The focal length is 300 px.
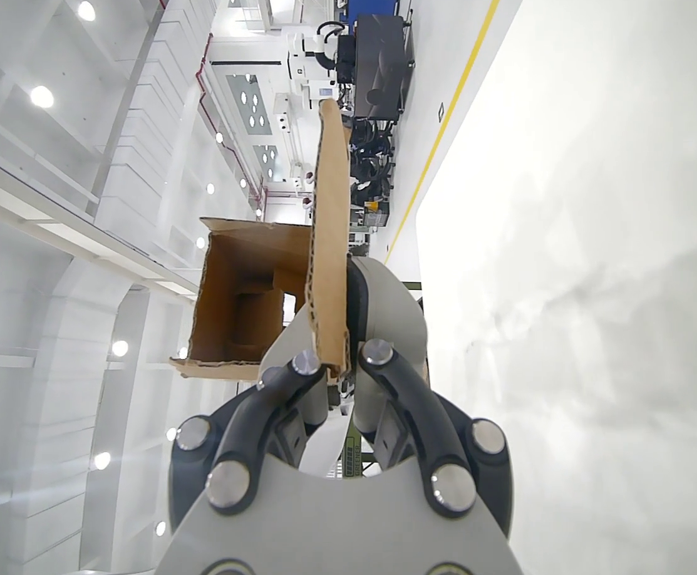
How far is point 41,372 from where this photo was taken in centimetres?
309.2

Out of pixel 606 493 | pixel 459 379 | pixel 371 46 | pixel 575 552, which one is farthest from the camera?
pixel 371 46

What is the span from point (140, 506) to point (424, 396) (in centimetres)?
562.9

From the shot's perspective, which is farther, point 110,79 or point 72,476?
point 110,79

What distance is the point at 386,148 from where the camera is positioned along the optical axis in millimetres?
3528

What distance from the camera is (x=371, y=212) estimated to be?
3.952 metres

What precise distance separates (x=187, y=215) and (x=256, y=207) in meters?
1.858

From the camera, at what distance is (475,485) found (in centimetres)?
6.4

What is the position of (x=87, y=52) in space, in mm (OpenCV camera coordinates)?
(-3280, -2928, 3375)

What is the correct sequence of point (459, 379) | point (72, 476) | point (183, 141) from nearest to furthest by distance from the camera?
point (459, 379)
point (72, 476)
point (183, 141)

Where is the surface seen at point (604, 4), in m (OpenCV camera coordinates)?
(0.193, -0.214, 0.190)

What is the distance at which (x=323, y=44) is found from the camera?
2.746 metres

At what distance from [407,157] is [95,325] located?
13.907 feet

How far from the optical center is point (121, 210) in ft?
12.211

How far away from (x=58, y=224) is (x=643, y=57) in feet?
13.818

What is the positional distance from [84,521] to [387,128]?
19.565 ft

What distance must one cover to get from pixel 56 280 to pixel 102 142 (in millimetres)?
1910

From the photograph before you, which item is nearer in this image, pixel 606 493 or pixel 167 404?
pixel 606 493

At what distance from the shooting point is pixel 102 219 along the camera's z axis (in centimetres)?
358.0

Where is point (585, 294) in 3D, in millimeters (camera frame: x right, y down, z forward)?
(195, 6, 235)

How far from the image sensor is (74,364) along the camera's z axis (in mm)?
3388

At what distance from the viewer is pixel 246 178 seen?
21.357ft
